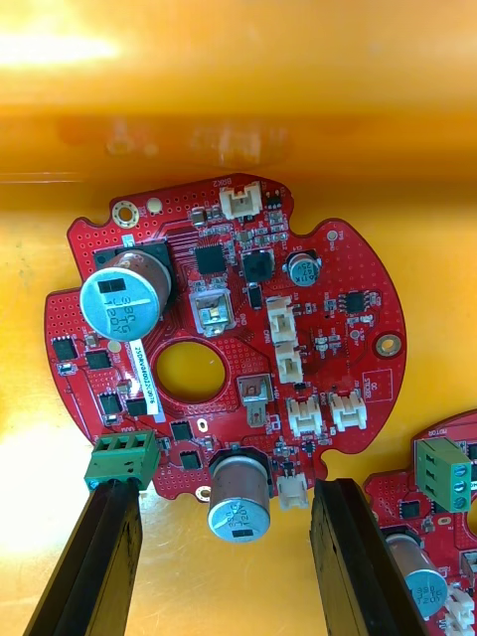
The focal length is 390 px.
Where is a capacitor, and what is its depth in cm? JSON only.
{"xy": [239, 487], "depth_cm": 10.3}
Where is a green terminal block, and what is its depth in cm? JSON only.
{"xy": [121, 459], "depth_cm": 10.3}
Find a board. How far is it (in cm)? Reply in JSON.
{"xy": [299, 299], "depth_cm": 10.3}
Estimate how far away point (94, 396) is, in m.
0.11
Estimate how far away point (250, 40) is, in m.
0.09
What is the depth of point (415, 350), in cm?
11.3
